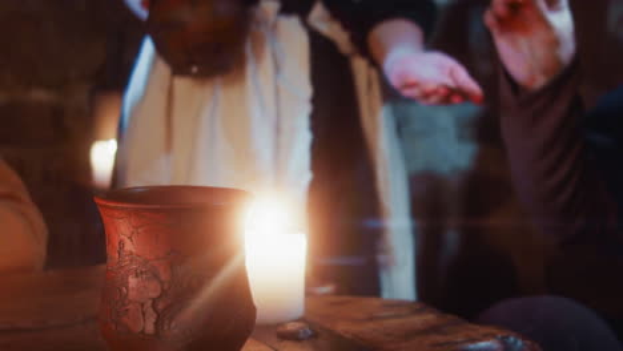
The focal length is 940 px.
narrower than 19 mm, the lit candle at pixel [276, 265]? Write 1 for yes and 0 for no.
0
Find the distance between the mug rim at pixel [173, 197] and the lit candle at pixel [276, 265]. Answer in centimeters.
10.4 cm
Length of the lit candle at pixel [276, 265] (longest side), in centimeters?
8.5 cm
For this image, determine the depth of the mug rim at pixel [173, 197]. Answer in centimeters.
59.2 cm
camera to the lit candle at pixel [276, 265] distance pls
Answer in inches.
25.9 in
